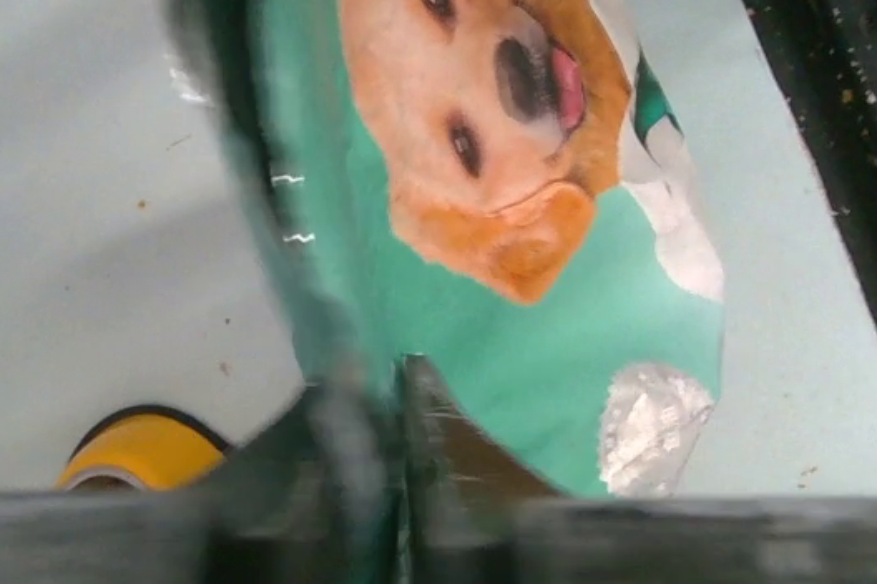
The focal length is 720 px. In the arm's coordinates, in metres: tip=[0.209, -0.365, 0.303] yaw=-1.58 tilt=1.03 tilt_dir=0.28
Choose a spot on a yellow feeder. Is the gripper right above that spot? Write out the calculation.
Yellow feeder: at (150, 448)
Going straight down, the gripper lands at: (607, 352)
Error right in the picture ~ -0.315 m
Error up in the picture ~ -0.068 m
Picture right, in the arm's axes = (cos(yaw), sin(yaw)) = (cos(-1.58), sin(-1.58)) = (-0.009, -1.000)
Picture up, in the arm's axes = (-sin(yaw), cos(yaw)) = (1.000, -0.009)
Move = error right * picture right + error up * picture up = -0.315 * (-0.009, -1.000) + (-0.068) * (1.000, -0.009) = (-0.065, 0.316) m
Target = tip + move = (0.209, -0.365) + (-0.065, 0.316) = (0.144, -0.049) m
Length of the move = sqrt((-0.065)**2 + 0.316**2) = 0.323 m
Lined up (within 0.02 m)? 0.323 >= 0.02, so no
